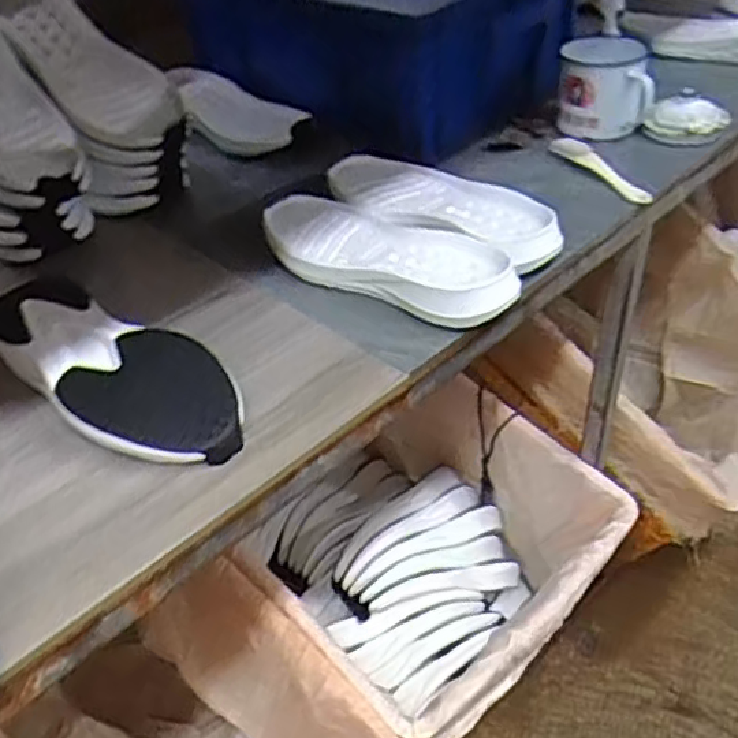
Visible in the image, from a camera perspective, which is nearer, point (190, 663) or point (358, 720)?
point (358, 720)

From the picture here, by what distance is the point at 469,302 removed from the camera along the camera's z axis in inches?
26.81

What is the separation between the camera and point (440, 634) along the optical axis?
1158 millimetres

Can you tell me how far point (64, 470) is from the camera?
0.59 metres

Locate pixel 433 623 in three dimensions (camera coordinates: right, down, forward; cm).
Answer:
(9.6, 37.9, 116.2)

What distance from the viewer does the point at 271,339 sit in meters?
0.69

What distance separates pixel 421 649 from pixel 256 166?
0.72 metres

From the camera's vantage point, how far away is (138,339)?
0.64 meters

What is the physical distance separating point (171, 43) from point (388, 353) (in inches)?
26.83

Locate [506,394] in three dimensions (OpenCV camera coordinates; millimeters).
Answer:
(237, 44, 1349)

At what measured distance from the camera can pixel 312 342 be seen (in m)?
0.69

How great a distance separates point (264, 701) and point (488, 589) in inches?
15.41

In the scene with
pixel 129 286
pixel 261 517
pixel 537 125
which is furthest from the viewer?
pixel 537 125

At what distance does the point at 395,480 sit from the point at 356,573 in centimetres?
31.4

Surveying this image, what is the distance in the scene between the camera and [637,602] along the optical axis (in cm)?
155.2

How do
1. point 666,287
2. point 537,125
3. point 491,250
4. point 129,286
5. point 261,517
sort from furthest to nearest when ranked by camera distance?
point 666,287, point 537,125, point 129,286, point 491,250, point 261,517

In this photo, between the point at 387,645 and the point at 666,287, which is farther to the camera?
the point at 666,287

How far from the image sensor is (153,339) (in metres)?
0.64

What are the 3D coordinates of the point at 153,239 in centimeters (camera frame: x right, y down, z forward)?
(-23.3, -14.0, 84.7)

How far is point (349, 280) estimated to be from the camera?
2.398 ft

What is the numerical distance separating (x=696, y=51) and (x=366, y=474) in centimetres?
87.3

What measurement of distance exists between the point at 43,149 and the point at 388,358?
40.9 centimetres

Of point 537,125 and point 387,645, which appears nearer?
point 537,125
